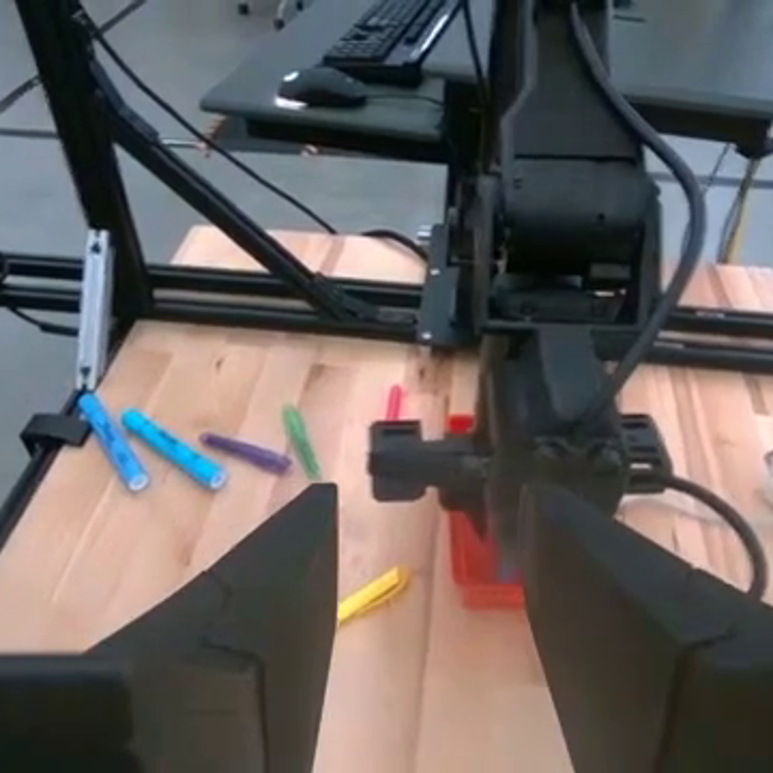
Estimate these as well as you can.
Prompt: Can you confirm the red basket at (486,593) lies to the right of the end effector? Return a boolean.
Response: true

Prompt: For the hand to aim right at the yellow marker at (389,582), up or down according to its camera?
Response: Down, in the image.

Prompt: Report the distance the red basket at (486,593) lies ahead of the fingertips along the gripper's heading.
Response: 12.3 inches ahead.

Prompt: Would a 20 inches advance of the TCP along its approach vector fall short of the yellow marker at (389,582)? Return a boolean.
Response: false

Prompt: To aim at the red basket at (486,593), must I shift up or down in what my camera sees?
Response: Down, toward the red basket at (486,593).

